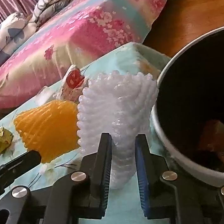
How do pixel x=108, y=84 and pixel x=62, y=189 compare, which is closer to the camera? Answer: pixel x=62, y=189
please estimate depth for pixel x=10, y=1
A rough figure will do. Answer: 2266 millimeters
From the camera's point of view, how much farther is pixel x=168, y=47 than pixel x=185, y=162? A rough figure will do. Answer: 922 millimeters
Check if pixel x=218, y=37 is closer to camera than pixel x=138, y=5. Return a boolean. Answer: true
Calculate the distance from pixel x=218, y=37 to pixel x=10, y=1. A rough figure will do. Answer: 3052 millimeters
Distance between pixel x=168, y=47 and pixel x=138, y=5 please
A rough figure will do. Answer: 308 millimeters
